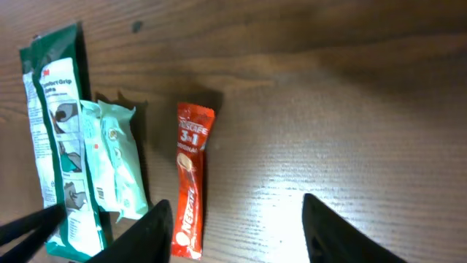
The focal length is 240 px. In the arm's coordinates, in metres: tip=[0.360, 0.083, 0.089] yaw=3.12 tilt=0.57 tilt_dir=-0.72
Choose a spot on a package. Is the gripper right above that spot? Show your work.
Package: at (195, 115)
Going straight down, the gripper lands at: (288, 166)
Error right in the image ~ -0.073 m
Error up in the image ~ 0.039 m
Image right, in the arm's axes = (cos(yaw), sin(yaw)) = (cos(3.12), sin(3.12)) = (-1.000, 0.022)
Image up, in the arm's axes = (-sin(yaw), cos(yaw)) = (-0.022, -1.000)
Move = error right * image right + error up * image up = -0.073 * (-1.000, 0.022) + 0.039 * (-0.022, -1.000) = (0.072, -0.041) m
New position = tip + move = (0.360, 0.083) + (0.072, -0.041) = (0.432, 0.042) m
Distance to move = sqrt(0.072**2 + (-0.041)**2) = 0.083 m
Lined up (within 0.02 m)? 0.083 >= 0.02, so no
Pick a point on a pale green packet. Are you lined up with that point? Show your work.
Pale green packet: at (109, 141)
Going straight down, the gripper lands at: (288, 166)
Error right in the image ~ -0.169 m
Error up in the image ~ 0.013 m
Image right, in the arm's axes = (cos(yaw), sin(yaw)) = (cos(3.12), sin(3.12)) = (-1.000, 0.022)
Image up, in the arm's axes = (-sin(yaw), cos(yaw)) = (-0.022, -1.000)
Move = error right * image right + error up * image up = -0.169 * (-1.000, 0.022) + 0.013 * (-0.022, -1.000) = (0.169, -0.017) m
New position = tip + move = (0.360, 0.083) + (0.169, -0.017) = (0.529, 0.066) m
Distance to move = sqrt(0.169**2 + (-0.017)**2) = 0.170 m
Lined up (within 0.02 m)? 0.170 >= 0.02, so no
